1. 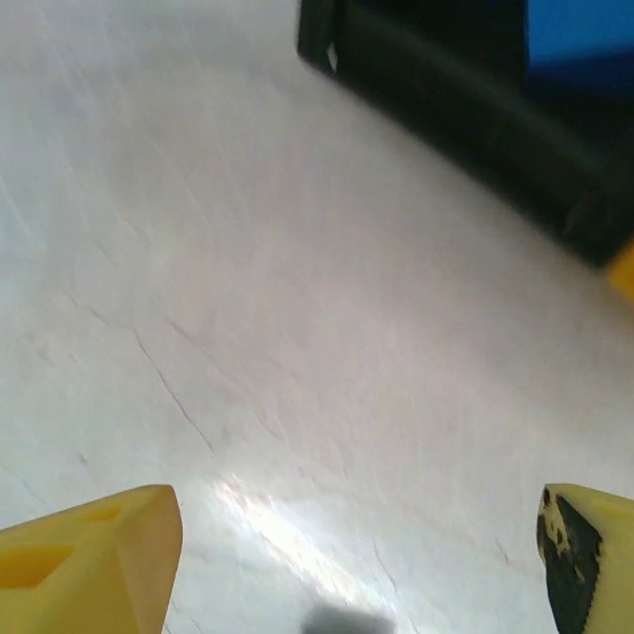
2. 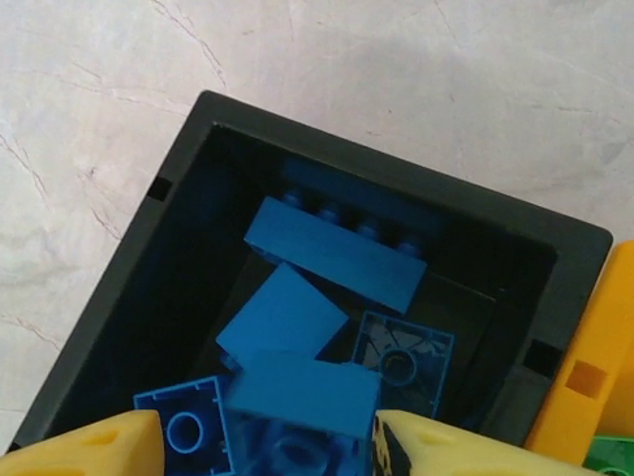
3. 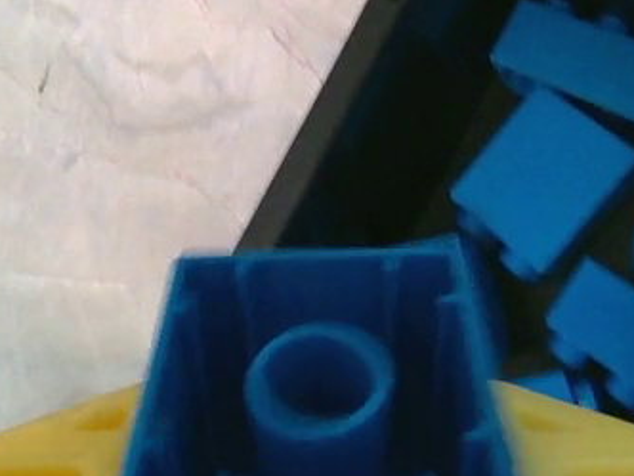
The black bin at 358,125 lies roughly 9.4 cm from the fingertips.
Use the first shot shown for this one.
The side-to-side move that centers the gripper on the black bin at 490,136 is 3.7 cm to the right.
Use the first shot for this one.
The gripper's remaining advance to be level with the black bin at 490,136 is 8.2 cm.
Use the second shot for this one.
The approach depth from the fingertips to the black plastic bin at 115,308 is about 5.9 cm.
